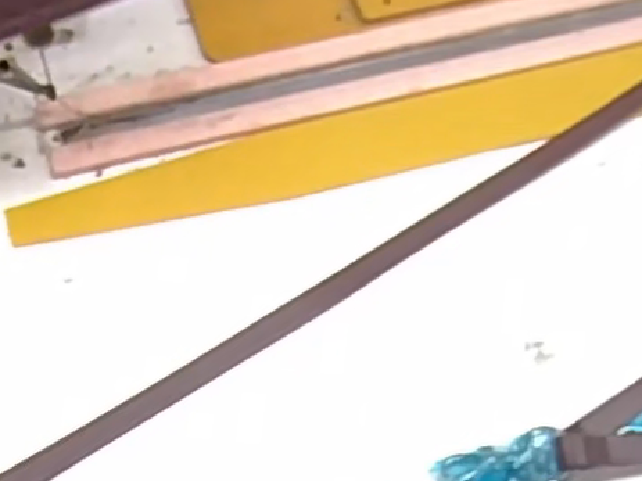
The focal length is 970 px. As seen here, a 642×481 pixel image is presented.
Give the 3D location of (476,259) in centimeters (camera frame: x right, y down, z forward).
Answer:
(6.8, 0.9, 43.6)

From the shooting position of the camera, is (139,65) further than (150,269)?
Yes

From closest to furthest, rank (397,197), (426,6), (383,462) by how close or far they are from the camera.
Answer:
(383,462) → (397,197) → (426,6)

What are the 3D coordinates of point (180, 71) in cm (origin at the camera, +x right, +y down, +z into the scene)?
(-6.8, -8.1, 47.4)

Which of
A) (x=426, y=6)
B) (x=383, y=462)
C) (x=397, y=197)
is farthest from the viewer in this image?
(x=426, y=6)

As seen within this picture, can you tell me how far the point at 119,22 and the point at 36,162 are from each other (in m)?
0.091

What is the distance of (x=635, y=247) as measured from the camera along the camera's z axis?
1.451 ft

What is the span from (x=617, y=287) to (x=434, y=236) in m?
0.082

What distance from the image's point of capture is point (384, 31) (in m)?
0.489

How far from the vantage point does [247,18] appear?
0.489 meters

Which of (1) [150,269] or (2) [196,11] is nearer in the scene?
(1) [150,269]

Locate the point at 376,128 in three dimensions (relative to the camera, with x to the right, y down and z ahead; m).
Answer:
(0.025, -0.052, 0.464)

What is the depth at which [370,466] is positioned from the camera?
1.266ft

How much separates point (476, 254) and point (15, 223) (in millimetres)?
206

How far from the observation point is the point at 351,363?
0.405m

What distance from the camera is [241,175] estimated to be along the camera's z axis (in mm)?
448

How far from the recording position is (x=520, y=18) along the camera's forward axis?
0.504 meters

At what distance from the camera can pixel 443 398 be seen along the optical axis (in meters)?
0.401

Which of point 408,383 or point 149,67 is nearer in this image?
point 408,383

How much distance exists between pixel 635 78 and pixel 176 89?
21.8 centimetres

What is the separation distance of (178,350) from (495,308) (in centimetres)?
13.9

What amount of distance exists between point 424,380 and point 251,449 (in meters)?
0.079

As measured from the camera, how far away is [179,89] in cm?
46.6
